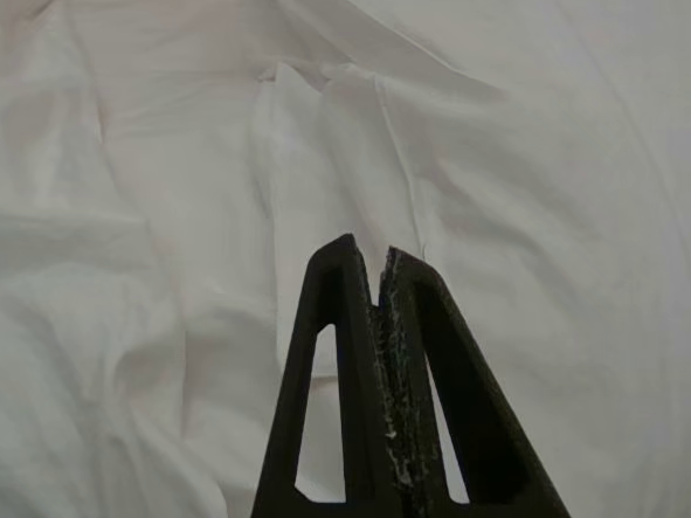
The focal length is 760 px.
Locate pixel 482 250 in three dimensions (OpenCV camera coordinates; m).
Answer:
(0.058, -0.003, 0.323)

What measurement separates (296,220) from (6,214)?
0.134m

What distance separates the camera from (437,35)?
376 mm

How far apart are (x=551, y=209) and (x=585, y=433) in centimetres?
9.3

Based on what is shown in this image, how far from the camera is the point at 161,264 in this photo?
0.361 m

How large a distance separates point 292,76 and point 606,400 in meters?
0.272

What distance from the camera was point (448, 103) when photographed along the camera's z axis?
35.0cm

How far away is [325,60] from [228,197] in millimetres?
111

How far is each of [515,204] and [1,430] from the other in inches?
9.32

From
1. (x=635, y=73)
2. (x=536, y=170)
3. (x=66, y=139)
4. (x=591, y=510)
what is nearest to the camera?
(x=591, y=510)

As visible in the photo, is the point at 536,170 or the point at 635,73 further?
the point at 635,73

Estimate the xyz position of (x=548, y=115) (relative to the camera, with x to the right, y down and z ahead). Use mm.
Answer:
(89, -62, 338)

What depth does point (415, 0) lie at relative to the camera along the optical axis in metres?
0.400

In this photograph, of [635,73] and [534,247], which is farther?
[635,73]

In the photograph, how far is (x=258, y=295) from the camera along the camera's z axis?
357 millimetres

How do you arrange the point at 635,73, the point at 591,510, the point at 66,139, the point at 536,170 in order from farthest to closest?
the point at 66,139 → the point at 635,73 → the point at 536,170 → the point at 591,510

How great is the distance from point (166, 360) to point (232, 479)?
6.2 cm

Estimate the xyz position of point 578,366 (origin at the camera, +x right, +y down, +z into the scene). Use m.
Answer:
(0.092, 0.043, 0.302)

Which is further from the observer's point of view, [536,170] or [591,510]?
[536,170]

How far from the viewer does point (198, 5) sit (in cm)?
76.9

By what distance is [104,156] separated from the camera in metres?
0.433

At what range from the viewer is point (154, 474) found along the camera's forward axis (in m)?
0.328

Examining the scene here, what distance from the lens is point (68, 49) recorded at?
63.3cm
